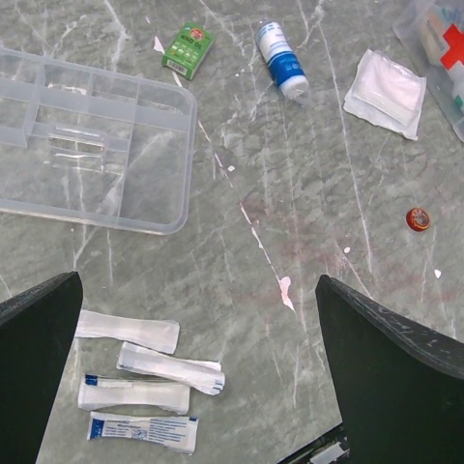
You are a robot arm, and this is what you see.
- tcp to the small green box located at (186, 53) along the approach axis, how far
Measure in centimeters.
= 34.3
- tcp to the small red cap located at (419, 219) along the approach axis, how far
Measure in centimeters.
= 21.9
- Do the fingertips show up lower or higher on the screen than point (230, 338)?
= higher
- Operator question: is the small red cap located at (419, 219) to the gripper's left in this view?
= nope
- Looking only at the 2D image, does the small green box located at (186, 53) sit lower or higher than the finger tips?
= higher
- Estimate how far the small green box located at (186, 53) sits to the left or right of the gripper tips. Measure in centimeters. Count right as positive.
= -2.7
